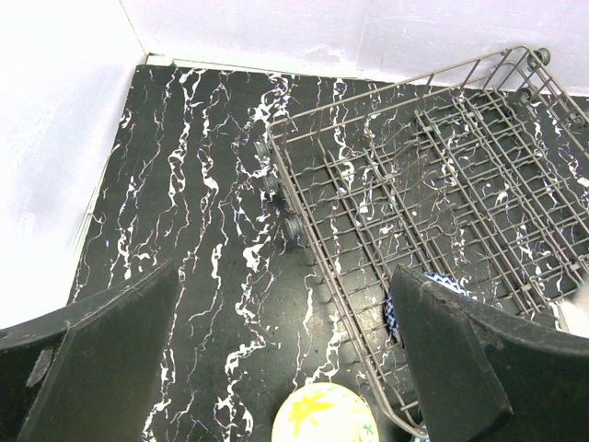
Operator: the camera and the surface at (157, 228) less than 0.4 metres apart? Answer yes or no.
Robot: No
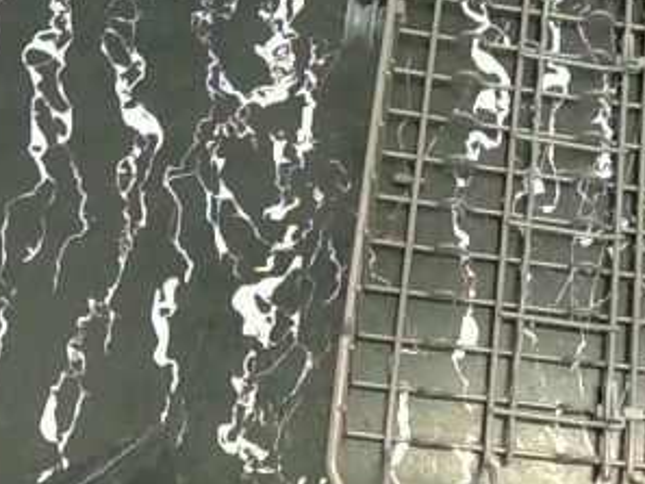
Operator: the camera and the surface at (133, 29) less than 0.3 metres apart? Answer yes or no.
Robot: No
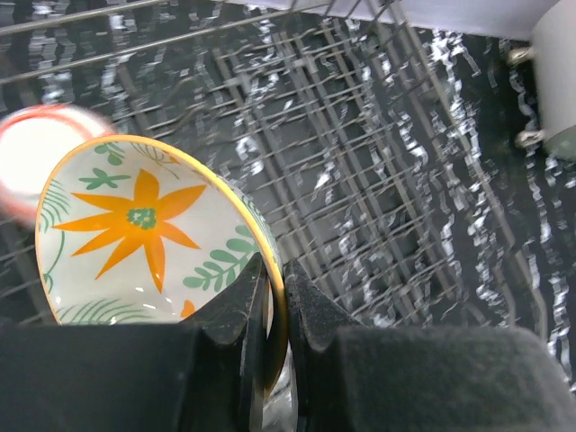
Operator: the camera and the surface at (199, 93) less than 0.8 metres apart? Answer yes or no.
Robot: Yes
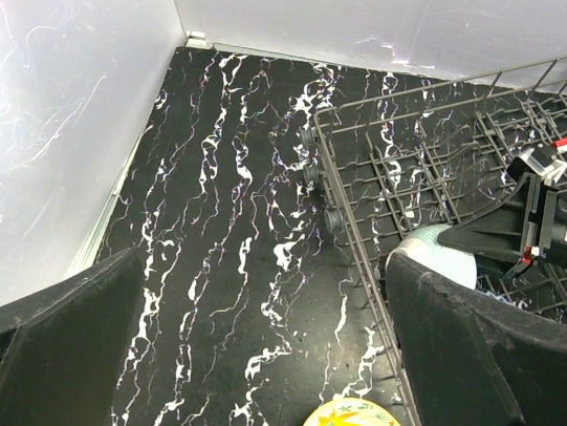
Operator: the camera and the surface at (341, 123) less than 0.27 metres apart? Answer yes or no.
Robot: No
